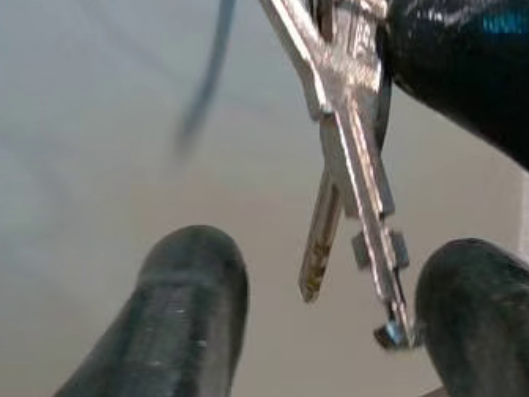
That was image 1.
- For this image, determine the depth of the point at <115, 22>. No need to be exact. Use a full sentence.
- The depth of the point at <115, 22> is 0.15 metres.
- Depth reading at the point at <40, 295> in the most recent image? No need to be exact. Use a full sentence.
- The camera is separated from the point at <40, 295> in the most recent image by 0.16 metres.
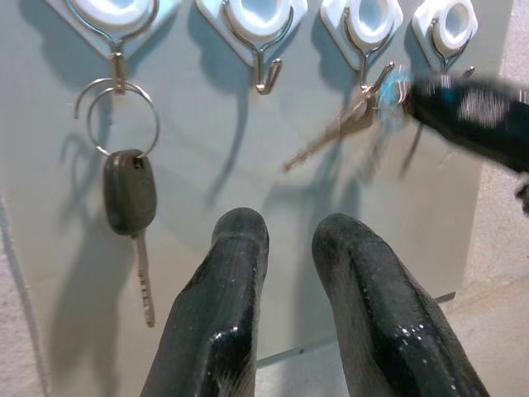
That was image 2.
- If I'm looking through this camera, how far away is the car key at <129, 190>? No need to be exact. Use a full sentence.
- The camera is separated from the car key at <129, 190> by 0.12 metres.
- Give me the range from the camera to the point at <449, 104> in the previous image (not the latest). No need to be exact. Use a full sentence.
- From the lens, the point at <449, 104> in the previous image (not the latest) is about 0.09 metres away.
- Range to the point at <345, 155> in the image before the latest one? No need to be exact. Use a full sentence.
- The point at <345, 155> in the image before the latest one sits 0.08 metres from the camera.
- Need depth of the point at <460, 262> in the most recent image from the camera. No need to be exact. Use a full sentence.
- The estimated depth of the point at <460, 262> in the most recent image from the camera is 0.27 metres.
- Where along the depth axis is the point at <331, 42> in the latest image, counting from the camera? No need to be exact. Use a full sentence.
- From where the picture was taken, the point at <331, 42> in the latest image is about 0.17 metres away.
